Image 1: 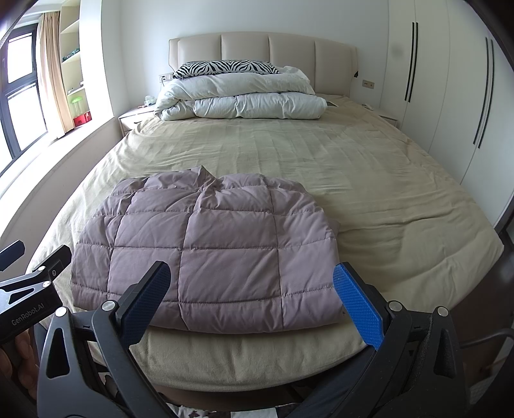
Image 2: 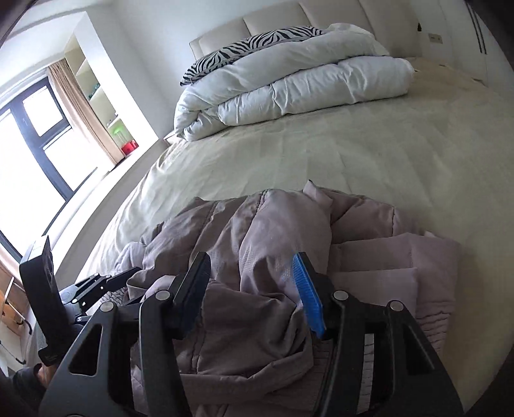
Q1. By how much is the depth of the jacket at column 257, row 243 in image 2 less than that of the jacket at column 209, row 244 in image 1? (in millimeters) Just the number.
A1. 108

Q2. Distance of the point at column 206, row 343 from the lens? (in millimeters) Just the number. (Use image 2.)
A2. 121

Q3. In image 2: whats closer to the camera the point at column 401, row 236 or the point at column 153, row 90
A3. point at column 401, row 236

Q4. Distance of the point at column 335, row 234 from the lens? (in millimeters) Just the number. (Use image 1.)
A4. 364

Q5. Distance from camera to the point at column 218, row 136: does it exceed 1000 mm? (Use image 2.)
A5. no

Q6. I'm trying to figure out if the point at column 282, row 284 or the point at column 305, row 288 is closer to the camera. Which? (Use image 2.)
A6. point at column 305, row 288

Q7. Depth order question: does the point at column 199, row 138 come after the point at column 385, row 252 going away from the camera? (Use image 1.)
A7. yes

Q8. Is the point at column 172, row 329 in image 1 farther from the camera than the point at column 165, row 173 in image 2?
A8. no

